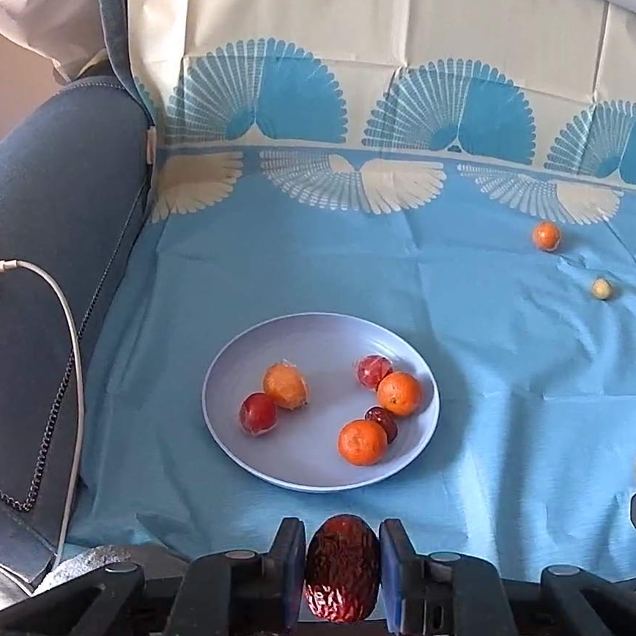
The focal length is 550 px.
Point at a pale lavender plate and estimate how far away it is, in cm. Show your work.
Location: (244, 445)
Edge pixels: (201, 402), (441, 402)
Span in pixels = 441 − 201 = 240 px
Actual span ≈ 20.1 cm
Depth = focal length × actual span / span in pixels = 550 × 20.1 / 240 = 46.1 cm
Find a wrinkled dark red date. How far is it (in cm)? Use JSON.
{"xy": [343, 570], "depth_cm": 12.8}
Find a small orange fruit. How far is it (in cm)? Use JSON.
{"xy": [546, 234], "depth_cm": 63.8}
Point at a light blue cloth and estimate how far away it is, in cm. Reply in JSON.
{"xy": [544, 365], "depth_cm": 51.9}
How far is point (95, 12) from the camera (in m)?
0.589
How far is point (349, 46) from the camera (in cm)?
65.5
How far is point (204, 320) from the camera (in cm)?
53.3
